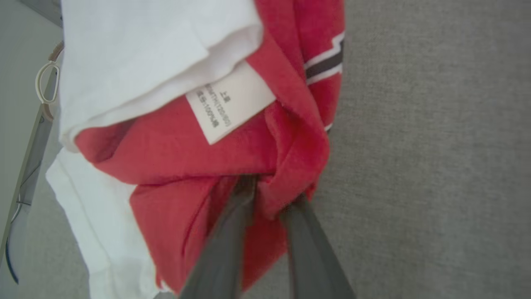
Compared to 5 centimetres, is the rectangular white care label located at column 225, row 102 wider? Reply YES or NO.

NO

What's your best estimate of how long the rectangular white care label located at column 225, row 102 is? Round it. Write numbers in words.

Three centimetres

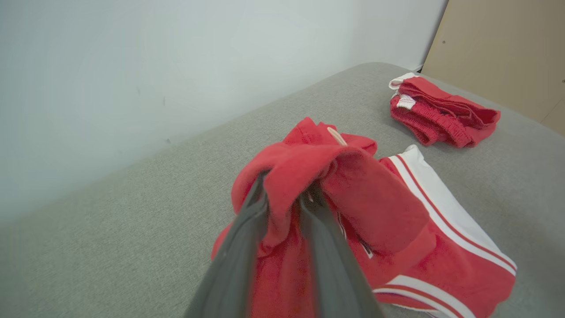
Compared to 5 centimetres, is the cloth located at column 440, row 115 wider? Reply YES or NO.

YES

What's your best estimate of how long the cloth located at column 440, row 115 is? Round it. Write numbers in words.

Thirteen centimetres

